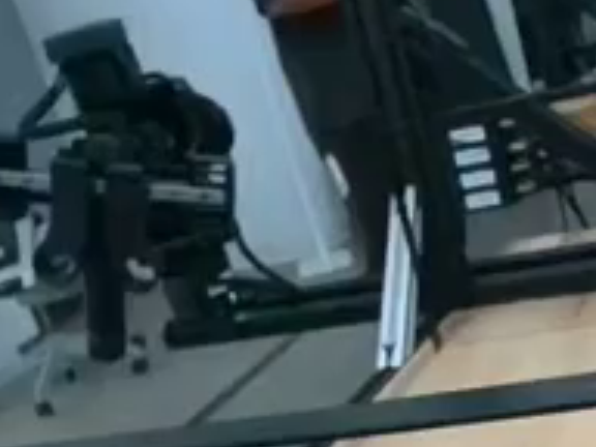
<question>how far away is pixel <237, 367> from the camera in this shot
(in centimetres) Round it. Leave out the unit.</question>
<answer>87</answer>
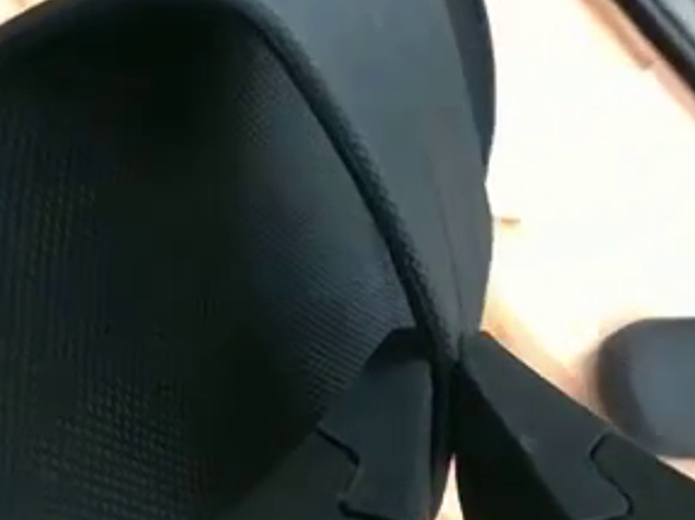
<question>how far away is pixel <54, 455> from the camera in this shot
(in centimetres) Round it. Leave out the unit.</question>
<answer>13</answer>
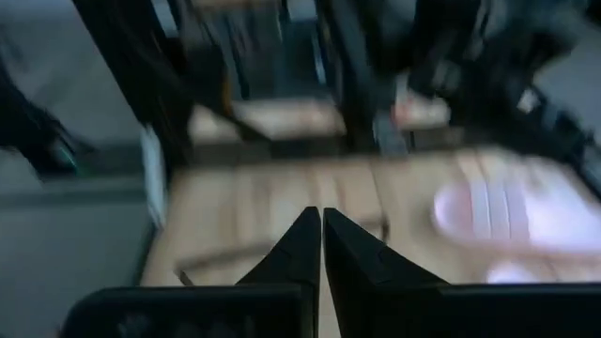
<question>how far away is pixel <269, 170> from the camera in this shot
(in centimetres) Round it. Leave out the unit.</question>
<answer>59</answer>
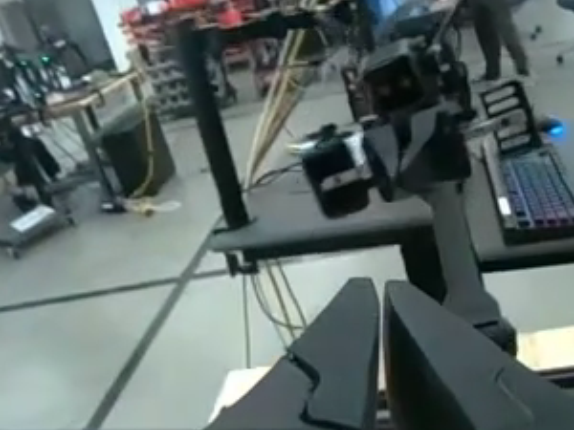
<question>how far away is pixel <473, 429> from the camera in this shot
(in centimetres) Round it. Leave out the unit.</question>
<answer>6</answer>
